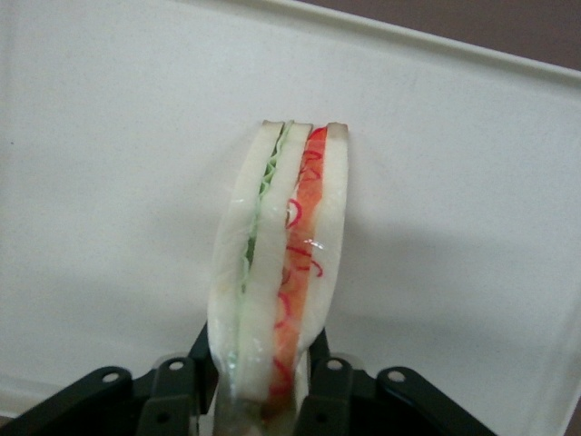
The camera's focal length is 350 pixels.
What distance is the point at (x=85, y=205) from the camera at in cm?
Roughly 20.2 centimetres
Determine whether the point at (x=277, y=273) or the point at (x=425, y=259) is closer to the camera.
The point at (x=277, y=273)
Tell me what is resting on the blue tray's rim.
The tray is white, not blue, and nothing is resting on its visible rim.
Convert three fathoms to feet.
Three fathoms is 18 feet, since one fathom is six feet.
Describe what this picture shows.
A black two-fingered gripper holds a clear-wrapped white-bread sandwich, with green and orange-red fillings, over a white tray.
How far apart are the point at (x=277, y=273) and the point at (x=425, y=259) in real space, point to point in cm?
Roughly 11.5 centimetres
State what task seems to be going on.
The gripper seems to be picking up a wrapped sandwich from the tray or placing it there.
how much deeper in the frame is the point at (x=34, y=108) than the point at (x=270, y=204)
[cm]
Roughly 5.7 centimetres
